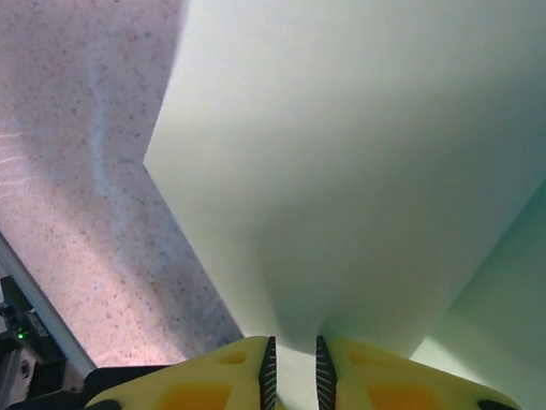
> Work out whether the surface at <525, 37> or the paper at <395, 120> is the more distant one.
the paper at <395, 120>
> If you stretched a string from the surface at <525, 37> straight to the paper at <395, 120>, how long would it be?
2.9 cm
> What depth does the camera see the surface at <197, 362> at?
7.6 cm
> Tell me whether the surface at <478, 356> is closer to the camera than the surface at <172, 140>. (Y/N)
Y
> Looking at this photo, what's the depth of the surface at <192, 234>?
16.0 cm
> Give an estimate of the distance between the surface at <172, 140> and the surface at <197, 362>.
9.6 cm
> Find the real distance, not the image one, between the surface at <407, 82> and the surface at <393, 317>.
5.9 cm
